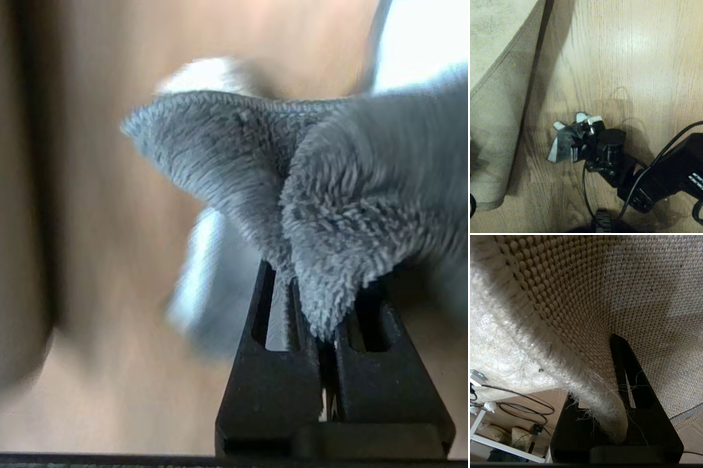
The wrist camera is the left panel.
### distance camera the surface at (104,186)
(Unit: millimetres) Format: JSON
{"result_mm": 263}

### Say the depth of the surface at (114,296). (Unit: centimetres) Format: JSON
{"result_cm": 31.1}

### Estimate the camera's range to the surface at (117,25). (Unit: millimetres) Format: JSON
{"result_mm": 199}

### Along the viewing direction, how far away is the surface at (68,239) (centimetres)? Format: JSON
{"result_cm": 32.2}

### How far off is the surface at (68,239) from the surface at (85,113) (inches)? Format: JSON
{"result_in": 4.3}

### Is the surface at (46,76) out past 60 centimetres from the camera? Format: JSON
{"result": false}

